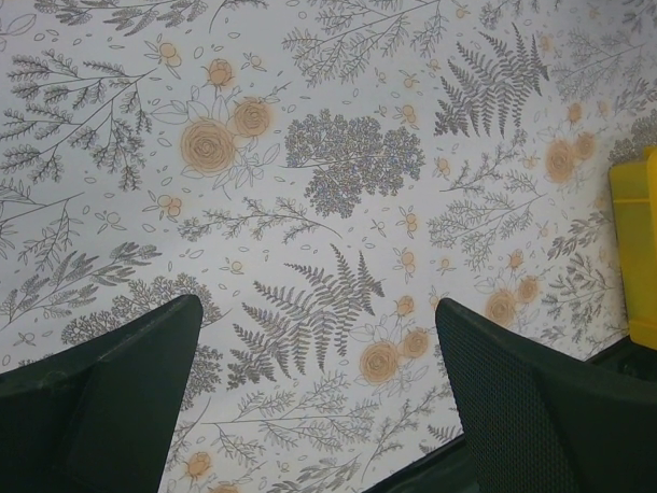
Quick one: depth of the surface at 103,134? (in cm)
28.7 cm
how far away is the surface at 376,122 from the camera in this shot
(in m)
0.368 m
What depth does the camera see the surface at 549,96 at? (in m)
0.443 m
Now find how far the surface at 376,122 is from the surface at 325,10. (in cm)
9.8 cm
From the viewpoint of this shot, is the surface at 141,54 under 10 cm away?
no
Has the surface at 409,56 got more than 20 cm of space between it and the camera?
yes
